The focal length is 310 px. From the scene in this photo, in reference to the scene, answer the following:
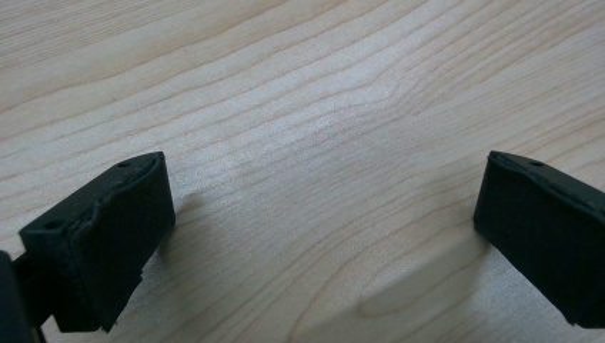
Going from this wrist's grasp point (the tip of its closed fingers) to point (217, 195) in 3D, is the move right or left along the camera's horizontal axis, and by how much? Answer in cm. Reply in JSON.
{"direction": "left", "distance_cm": 3.7}

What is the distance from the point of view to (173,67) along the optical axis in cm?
11.4

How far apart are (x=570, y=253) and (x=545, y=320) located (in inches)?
1.40

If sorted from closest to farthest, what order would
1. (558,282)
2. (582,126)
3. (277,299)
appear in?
(558,282)
(277,299)
(582,126)

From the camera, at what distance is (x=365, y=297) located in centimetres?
8.5

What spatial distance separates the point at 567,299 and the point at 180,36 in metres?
0.140

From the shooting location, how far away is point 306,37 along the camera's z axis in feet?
0.396

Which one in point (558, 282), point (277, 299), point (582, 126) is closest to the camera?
point (558, 282)

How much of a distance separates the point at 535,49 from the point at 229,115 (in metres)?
0.122

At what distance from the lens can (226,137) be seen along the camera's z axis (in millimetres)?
104

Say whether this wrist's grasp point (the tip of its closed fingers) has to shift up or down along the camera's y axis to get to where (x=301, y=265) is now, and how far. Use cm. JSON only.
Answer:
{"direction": "down", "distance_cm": 2.0}

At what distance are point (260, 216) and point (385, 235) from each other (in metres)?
0.038

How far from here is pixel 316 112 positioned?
4.25 inches

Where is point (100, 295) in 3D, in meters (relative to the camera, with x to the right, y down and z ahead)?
(-0.038, 0.024, 0.058)

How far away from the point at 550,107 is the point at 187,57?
134 millimetres

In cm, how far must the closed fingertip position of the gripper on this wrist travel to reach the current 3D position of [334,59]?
4.9

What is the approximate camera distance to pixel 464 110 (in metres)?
0.109

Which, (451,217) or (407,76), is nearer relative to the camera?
(451,217)

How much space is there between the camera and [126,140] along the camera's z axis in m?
0.103

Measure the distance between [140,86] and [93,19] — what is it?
0.041m

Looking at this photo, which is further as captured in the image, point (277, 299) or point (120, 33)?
point (120, 33)

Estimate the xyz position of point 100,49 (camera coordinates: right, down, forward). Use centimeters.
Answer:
(-7.7, -4.6, 11.7)

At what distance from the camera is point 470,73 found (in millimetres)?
115

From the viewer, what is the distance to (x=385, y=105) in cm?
11.0

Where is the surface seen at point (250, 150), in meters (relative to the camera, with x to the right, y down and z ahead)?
(-0.017, -0.007, 0.102)

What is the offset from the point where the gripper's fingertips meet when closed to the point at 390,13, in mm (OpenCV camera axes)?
(26, -71, 14)

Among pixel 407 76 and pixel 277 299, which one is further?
pixel 407 76
